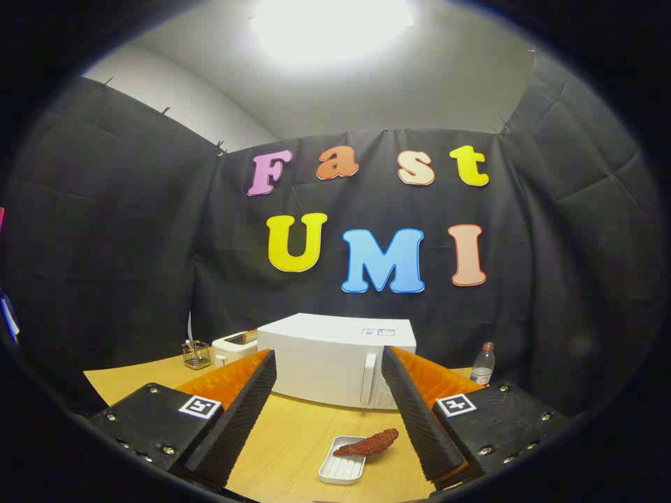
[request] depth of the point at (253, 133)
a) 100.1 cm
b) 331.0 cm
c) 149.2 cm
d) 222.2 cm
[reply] d
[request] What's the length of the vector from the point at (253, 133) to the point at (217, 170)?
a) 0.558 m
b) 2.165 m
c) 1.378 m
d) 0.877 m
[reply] c
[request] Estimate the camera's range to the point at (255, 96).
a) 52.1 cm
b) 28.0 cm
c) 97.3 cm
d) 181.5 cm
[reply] d
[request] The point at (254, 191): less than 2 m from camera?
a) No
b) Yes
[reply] b
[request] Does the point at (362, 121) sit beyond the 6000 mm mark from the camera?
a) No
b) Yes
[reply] a
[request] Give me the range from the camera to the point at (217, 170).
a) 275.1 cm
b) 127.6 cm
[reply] b
